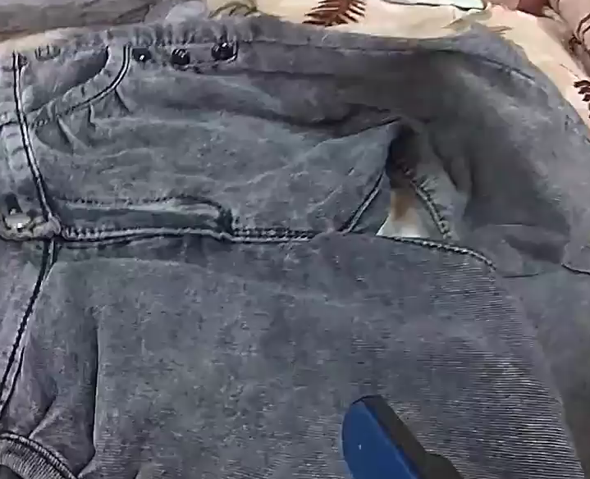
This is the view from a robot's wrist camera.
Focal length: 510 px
What's the distance to the spot at x=56, y=155 from the camera position? In centimeters, please.
27.0 centimetres
What's the distance to the spot at x=176, y=472 from the camera position? In centimeters, please.
17.9 centimetres
What's the distance to the spot at x=491, y=85 from the camera position? In centimeters, please.
27.7 centimetres
What's the distance to the spot at x=74, y=358 from the camera position? In centimeters, please.
19.2 centimetres
What's the distance to the spot at x=25, y=25 from the camera position? In centimeters, please.
37.3 centimetres
What's the distance to the spot at x=372, y=75 from the camera position? In centimeters, please.
32.0 centimetres
